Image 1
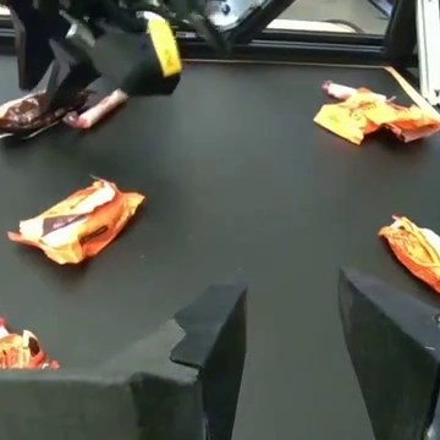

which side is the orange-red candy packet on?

left

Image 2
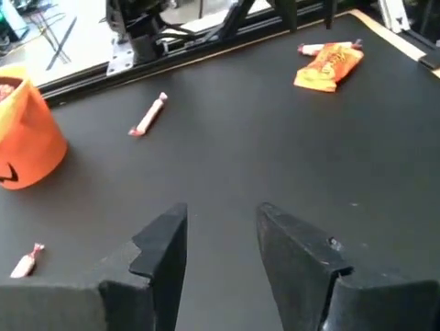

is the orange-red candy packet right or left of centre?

right

